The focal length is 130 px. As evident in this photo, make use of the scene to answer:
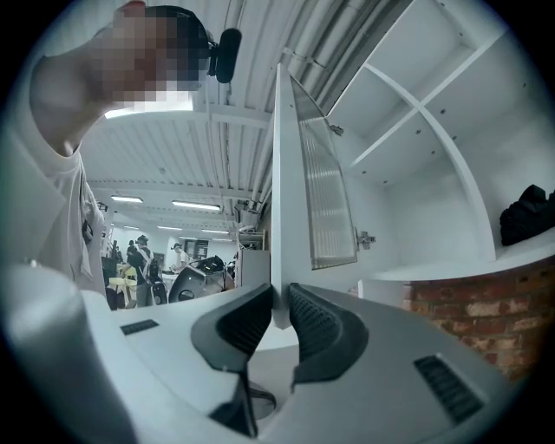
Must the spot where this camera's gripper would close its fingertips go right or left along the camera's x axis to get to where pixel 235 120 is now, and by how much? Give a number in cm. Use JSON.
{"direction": "left", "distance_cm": 48.7}

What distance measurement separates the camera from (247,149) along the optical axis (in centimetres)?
189.4

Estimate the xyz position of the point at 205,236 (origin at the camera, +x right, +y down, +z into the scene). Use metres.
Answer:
(-2.234, 0.515, 3.586)

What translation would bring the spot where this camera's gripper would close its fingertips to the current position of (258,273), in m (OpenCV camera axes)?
(-0.366, 0.909, 2.090)

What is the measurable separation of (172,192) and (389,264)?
3610 mm

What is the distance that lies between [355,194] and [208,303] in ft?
1.305

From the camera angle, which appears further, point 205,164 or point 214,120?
point 205,164

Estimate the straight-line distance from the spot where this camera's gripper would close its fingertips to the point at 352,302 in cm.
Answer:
6.5

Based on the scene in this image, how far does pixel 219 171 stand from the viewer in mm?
2320

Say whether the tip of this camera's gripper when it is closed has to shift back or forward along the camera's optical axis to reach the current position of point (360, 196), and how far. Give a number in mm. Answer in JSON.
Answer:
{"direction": "forward", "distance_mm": 242}

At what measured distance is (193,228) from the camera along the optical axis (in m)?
3.457

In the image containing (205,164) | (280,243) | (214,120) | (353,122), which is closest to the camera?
(280,243)

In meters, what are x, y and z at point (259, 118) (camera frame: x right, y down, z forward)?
(-0.230, -1.143, 1.264)

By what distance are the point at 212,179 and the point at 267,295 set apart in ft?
9.782

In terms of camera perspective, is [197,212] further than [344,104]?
Yes

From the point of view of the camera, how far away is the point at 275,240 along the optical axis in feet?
0.387

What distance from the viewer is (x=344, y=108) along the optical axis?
41.5 cm

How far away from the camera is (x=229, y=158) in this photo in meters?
2.063

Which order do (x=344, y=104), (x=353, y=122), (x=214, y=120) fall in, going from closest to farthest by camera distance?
(x=344, y=104) → (x=353, y=122) → (x=214, y=120)

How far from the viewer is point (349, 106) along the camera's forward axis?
402 millimetres

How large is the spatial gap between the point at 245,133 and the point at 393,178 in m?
1.842

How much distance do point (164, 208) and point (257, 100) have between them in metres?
3.735

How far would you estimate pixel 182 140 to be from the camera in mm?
1521

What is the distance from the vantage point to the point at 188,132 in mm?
1419

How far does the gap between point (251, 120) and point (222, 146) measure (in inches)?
30.68

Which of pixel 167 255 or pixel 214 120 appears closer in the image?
pixel 214 120

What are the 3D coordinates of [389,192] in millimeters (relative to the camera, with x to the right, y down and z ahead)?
(437, -104, 428)
